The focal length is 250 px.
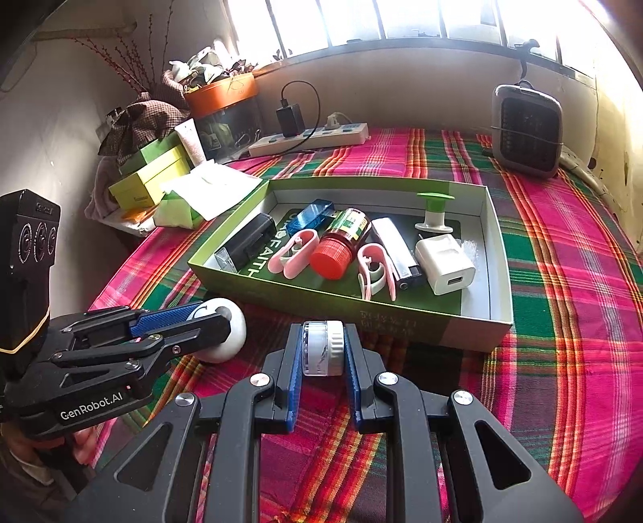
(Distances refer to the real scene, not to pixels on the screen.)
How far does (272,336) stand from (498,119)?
1.318ft

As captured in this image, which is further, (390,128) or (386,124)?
(386,124)

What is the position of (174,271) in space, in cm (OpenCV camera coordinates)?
(-17.6, 0.2, 26.2)

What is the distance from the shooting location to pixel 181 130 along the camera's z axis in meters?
0.47

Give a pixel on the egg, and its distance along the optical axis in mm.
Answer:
(231, 338), 145 mm

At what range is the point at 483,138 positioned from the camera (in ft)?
1.22

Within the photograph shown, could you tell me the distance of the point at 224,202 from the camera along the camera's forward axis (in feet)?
1.06

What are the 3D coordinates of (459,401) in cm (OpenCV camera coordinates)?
(4.5, 4.3, 6.3)

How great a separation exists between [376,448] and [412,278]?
0.11 meters

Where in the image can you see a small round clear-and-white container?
[322,348]

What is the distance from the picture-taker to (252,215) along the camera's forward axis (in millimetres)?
266

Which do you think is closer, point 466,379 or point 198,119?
point 466,379

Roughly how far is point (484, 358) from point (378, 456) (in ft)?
0.28

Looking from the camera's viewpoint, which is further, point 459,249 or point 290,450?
point 459,249

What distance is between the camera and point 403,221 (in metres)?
0.23

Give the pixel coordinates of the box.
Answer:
[402,318]

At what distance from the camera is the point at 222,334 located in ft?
0.45

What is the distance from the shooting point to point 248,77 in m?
0.52

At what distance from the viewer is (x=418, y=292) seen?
16.7 cm

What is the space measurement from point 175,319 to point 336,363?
11.3 centimetres
